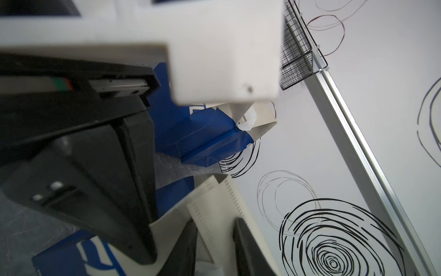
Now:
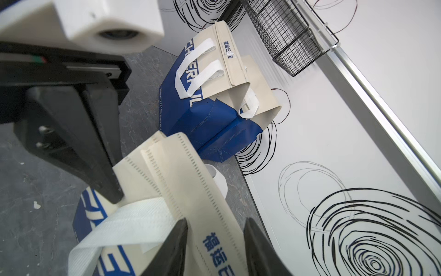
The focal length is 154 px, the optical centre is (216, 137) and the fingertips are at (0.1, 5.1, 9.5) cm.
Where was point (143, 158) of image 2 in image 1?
[190, 212]
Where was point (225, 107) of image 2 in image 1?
[224, 117]
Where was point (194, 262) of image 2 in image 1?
out of view
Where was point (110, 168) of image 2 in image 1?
[147, 227]
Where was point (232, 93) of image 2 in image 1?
[235, 104]
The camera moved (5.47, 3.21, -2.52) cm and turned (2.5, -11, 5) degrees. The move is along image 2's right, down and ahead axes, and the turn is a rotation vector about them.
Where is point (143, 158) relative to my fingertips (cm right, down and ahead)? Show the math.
Same point in image 1: (190, 212)
Lens distortion: small
Corrected for the turn = (190, 212) rotated by (-2.5, 11, -5) degrees = (227, 220)
Disparity in x = 227 - 143 = 84 px
Pixels from centre = 227 - 216 = 11 px
Depth = (focal length * move right - pixels from centre * move ahead) / disparity = (154 * 5.47 - 11 * (-2.52)) / 84 = (842.38 - (-27.72)) / 84 = 870.1 / 84 = 10.4 cm
Right of the camera = (x - centre x) * depth / focal length = (143 - 216) * 10.4 / 154 = -4.9 cm
Down from the camera = (y - centre y) * depth / focal length = (158 - 137) * 10.4 / 154 = 1.4 cm
From the fingertips = (right, down, depth) - fingertips = (-4.9, 1.4, 10.4) - (0.1, 5.1, 9.5) = (-5.0, -3.7, 0.9) cm
If I closed now, would that point be between the fingertips? no
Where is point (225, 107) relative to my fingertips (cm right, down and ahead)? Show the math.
Same point in image 1: (224, 117)
Lens distortion: small
Corrected for the turn = (224, 117) rotated by (-2.5, 11, -5) degrees = (253, 121)
Disparity in x = 253 - 225 = 28 px
Pixels from centre = 253 - 216 = 37 px
Depth = (focal length * move right - pixels from centre * move ahead) / disparity = (154 * 5.47 - 37 * (-2.52)) / 28 = (842.38 - (-93.24)) / 28 = 935.62 / 28 = 33.4 cm
Right of the camera ~ 1.9 cm
Down from the camera ~ -5.9 cm
From the fingertips = (right, down, depth) - fingertips = (1.9, -5.9, 33.4) - (0.1, 5.1, 9.5) = (1.8, -11.0, 23.9) cm
If I closed now, would that point be between the fingertips? no
